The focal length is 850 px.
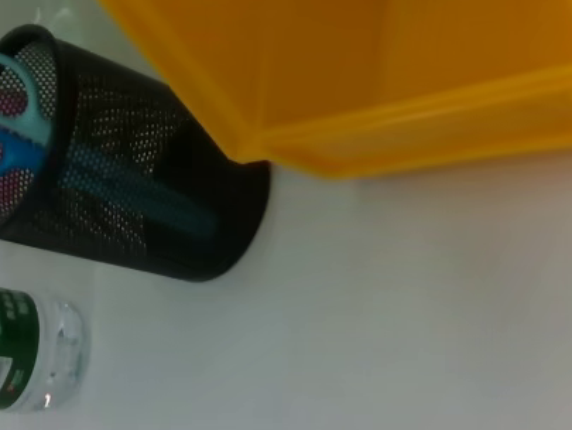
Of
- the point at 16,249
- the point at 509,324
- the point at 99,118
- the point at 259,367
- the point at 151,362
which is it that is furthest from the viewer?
the point at 16,249

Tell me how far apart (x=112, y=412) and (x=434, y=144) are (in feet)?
0.739

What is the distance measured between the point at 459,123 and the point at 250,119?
73 millimetres

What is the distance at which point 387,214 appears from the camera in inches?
12.33

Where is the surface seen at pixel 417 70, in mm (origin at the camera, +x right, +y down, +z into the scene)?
(48, -53, 314)

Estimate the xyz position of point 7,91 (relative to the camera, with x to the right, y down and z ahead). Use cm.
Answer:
(-11.3, -5.0, 35.1)

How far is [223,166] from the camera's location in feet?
1.133

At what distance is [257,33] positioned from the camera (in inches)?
11.19

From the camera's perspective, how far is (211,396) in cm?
35.8

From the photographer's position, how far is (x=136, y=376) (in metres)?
0.399

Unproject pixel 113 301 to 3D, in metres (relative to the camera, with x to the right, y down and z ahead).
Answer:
(-0.086, 0.043, 0.427)

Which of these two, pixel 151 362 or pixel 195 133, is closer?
pixel 195 133

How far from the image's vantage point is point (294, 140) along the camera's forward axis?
0.883 feet

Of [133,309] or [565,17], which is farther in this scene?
[133,309]

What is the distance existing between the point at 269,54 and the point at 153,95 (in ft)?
0.209

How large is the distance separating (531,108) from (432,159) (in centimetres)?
5.1

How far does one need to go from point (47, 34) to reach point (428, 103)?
14.8 centimetres

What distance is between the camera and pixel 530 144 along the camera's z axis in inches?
9.48

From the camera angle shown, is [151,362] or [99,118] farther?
[151,362]

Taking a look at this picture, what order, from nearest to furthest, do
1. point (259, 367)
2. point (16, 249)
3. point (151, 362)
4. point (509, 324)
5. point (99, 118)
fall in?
point (509, 324), point (99, 118), point (259, 367), point (151, 362), point (16, 249)

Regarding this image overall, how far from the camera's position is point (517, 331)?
0.265 meters

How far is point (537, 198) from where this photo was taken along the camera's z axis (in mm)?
270
